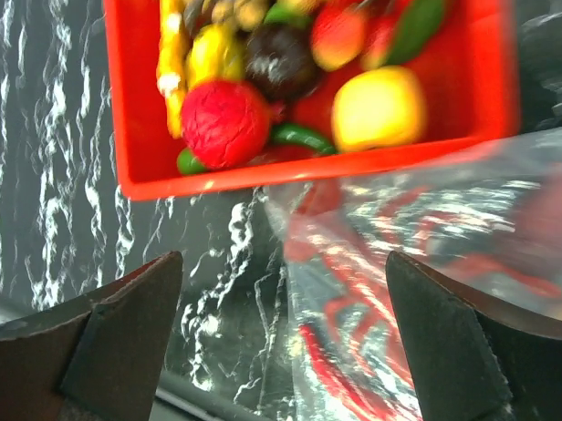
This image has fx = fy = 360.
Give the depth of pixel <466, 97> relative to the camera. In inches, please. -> 9.8 in.
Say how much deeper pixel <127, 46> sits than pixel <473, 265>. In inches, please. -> 2.4 in.
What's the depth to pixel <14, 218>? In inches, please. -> 20.6 in.
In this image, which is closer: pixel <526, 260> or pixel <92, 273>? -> Pixel <526, 260>.
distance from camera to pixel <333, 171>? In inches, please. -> 8.8 in.
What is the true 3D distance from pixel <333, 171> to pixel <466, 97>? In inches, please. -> 4.6 in.
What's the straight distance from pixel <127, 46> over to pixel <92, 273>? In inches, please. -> 11.0 in.
